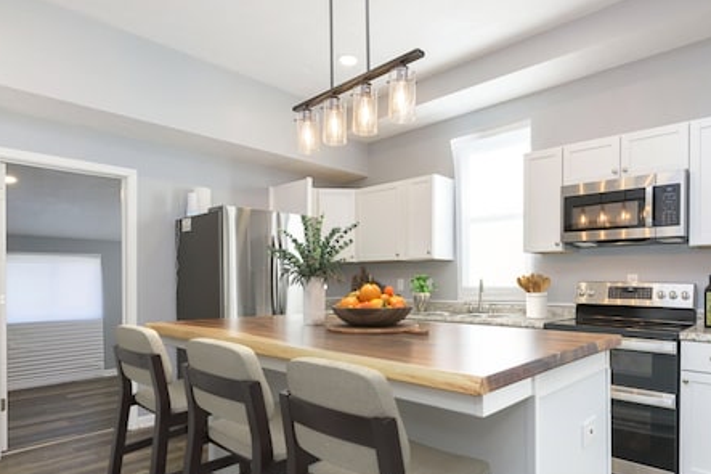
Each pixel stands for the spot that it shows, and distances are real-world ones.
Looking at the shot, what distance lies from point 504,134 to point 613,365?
7.34 ft

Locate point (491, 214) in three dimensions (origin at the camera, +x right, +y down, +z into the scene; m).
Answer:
(1.25, -0.20, 4.21)

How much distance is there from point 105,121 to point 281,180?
1.73 m

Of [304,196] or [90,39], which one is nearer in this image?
[90,39]

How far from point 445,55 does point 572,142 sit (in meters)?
1.19

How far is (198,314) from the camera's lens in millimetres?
3914

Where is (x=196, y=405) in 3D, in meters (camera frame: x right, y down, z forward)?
(-0.51, 0.55, 1.55)

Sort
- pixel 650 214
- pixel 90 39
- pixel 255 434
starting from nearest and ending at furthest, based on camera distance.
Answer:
1. pixel 255 434
2. pixel 650 214
3. pixel 90 39

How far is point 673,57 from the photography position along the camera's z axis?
3.15 metres

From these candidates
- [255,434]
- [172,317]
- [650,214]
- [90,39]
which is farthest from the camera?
[172,317]

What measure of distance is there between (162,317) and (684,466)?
3.92m

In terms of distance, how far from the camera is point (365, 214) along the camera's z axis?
4839 mm

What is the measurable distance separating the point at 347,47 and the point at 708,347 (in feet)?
10.0

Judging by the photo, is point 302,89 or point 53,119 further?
point 302,89

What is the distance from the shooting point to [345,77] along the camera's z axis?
412 centimetres

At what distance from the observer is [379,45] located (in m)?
3.59

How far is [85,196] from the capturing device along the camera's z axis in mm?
5487

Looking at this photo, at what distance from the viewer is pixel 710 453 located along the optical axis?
89.8 inches

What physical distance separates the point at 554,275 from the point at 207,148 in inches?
123

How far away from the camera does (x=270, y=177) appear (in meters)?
4.92

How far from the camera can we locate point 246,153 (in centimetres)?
440

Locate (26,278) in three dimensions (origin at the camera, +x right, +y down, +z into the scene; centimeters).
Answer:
(-426, 57, 650)

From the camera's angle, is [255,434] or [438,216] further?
[438,216]
